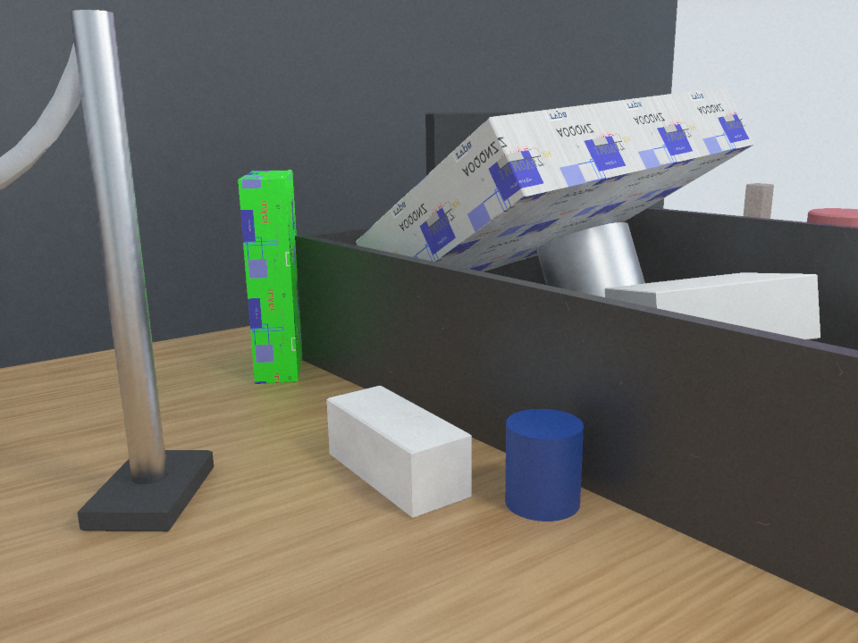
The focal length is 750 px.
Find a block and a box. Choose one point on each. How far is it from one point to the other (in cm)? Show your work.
Block: at (400, 449), depth ≈ 42.8 cm
Box: at (272, 274), depth ≈ 62.9 cm
Gap across the image ≈ 16.2 cm
Depth gap = 62.9 - 42.8 = 20.1 cm
Straight-line distance = √(gap across the image² + depth gap²) = √(16.2² + 20.1²) = 25.8 cm
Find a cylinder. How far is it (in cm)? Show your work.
Position in the image: (543, 464)
Edges: (543, 521), (545, 409)
Span in pixels = √((545 - 543)² + (521 - 409)²) = 112 px
True span ≈ 6.5 cm
Distance from the camera = focal length · true span / span in pixels = 750 · 6.5 / 112 = 43.5 cm
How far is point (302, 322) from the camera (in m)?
0.702
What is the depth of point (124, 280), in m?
0.412
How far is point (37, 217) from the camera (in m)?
2.968
